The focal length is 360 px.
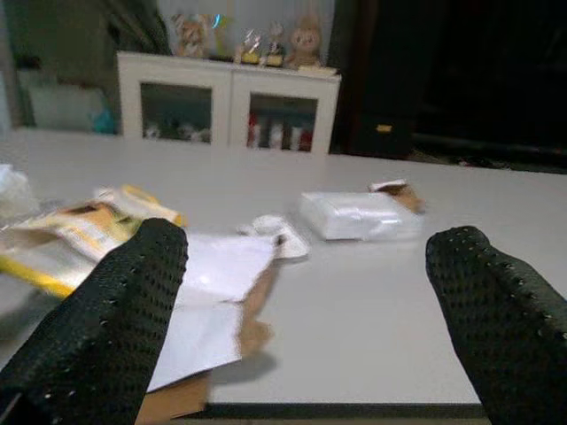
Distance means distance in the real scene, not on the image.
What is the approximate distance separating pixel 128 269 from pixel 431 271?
7.8 cm

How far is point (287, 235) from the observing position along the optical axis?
418 millimetres

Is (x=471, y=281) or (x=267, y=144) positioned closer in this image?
(x=471, y=281)

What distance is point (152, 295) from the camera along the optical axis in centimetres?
7.6

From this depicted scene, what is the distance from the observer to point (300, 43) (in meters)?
1.364

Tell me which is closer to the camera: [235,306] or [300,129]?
[235,306]

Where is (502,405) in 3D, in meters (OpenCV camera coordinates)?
(0.044, 0.039, 0.071)

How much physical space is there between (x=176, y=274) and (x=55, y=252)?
0.242 metres

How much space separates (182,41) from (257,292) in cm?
124.3

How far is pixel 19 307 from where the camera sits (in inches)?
11.51

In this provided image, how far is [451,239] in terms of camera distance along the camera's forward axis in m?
0.090

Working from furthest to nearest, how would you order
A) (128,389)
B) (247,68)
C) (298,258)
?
(247,68) → (298,258) → (128,389)

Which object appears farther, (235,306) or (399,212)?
(399,212)

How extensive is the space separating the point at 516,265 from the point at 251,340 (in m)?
0.192

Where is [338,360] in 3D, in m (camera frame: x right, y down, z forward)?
(0.044, 0.119, 0.280)

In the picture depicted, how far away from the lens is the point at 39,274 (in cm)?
26.0

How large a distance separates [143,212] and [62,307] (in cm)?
35.2

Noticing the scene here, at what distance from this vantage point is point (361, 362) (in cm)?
28.1

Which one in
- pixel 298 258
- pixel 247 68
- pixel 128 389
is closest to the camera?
pixel 128 389

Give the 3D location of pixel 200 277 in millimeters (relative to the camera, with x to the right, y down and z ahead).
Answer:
(-74, 62, 325)

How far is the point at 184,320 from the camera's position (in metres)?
0.265

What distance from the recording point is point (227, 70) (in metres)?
1.133

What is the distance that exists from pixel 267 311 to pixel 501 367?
26.8cm
